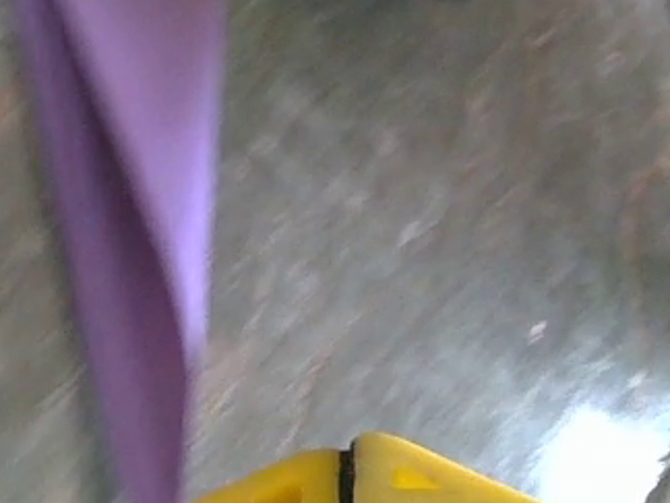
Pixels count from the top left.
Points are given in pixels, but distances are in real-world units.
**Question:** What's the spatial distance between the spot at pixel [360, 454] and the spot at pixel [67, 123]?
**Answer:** 8.4 cm

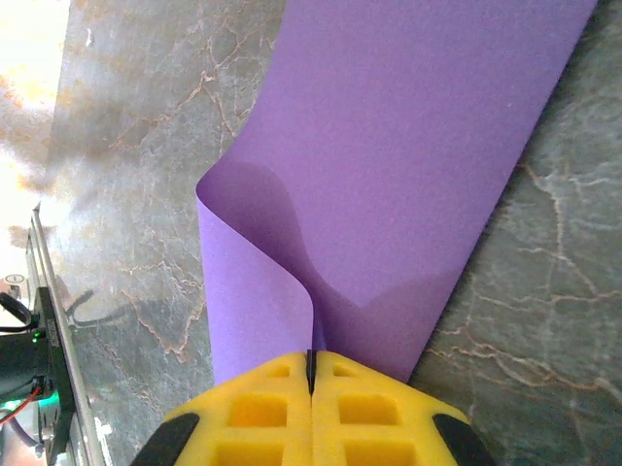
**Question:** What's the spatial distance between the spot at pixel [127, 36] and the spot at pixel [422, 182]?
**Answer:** 27.3 cm

